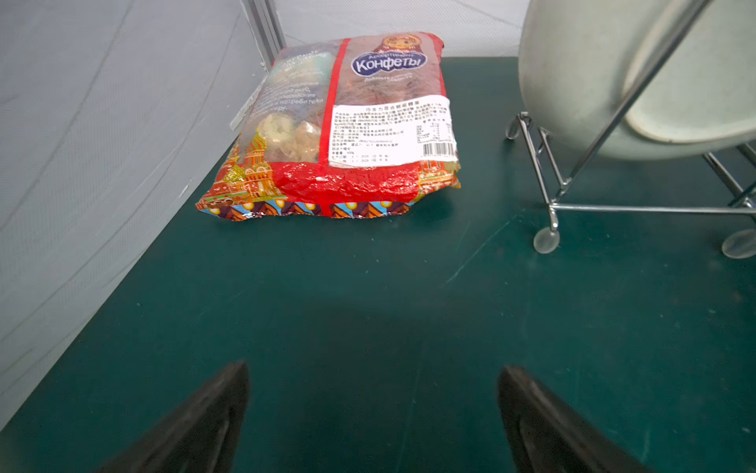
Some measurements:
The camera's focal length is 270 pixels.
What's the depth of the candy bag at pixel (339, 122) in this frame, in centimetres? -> 22 cm
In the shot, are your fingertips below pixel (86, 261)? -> yes
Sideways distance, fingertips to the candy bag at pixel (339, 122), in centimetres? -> left 3 cm
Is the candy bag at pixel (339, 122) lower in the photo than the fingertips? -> no
